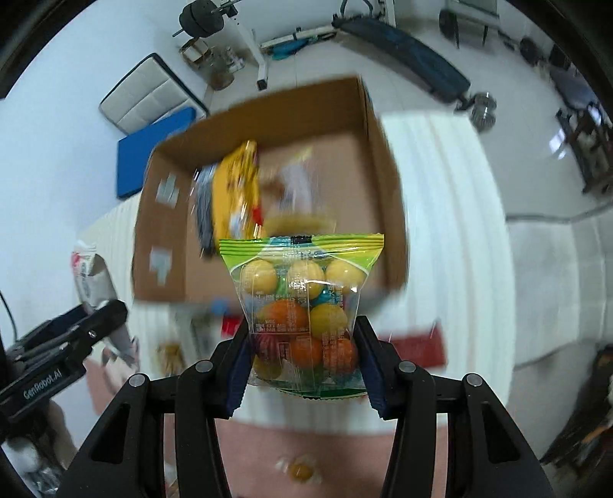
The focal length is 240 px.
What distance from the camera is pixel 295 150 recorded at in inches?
13.48

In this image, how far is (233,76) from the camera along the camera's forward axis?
144.0cm

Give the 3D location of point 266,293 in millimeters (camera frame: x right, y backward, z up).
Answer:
(-18, -105, -15)

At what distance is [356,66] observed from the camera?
44.81 inches

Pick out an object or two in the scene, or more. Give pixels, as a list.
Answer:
- clear candy bag (302,307)

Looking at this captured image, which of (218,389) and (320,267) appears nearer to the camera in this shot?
(218,389)

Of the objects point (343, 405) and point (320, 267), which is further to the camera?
point (343, 405)

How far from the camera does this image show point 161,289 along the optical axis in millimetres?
307

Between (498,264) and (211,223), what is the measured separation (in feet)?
1.39

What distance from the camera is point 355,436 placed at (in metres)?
0.28

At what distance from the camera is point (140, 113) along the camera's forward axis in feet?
2.33

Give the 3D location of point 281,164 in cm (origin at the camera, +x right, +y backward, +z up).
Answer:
(-3.8, -34.9, 15.0)

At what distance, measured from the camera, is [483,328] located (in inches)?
9.84

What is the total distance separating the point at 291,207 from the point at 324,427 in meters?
0.32

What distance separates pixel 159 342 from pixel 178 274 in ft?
0.59

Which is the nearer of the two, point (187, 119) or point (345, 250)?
point (345, 250)

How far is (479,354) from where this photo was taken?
0.25 m

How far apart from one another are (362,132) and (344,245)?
0.914ft
